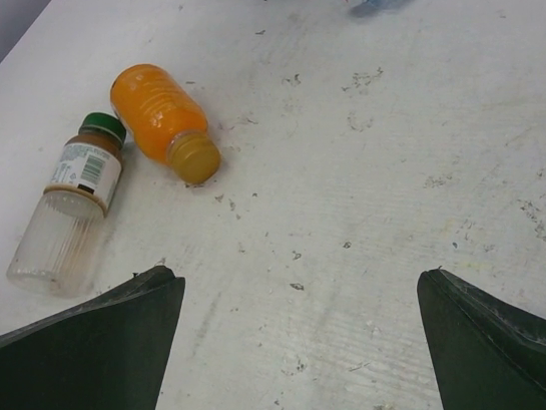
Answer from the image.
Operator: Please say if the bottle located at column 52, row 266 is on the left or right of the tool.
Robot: left
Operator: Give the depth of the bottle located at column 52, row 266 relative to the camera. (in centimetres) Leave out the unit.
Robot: 34.3
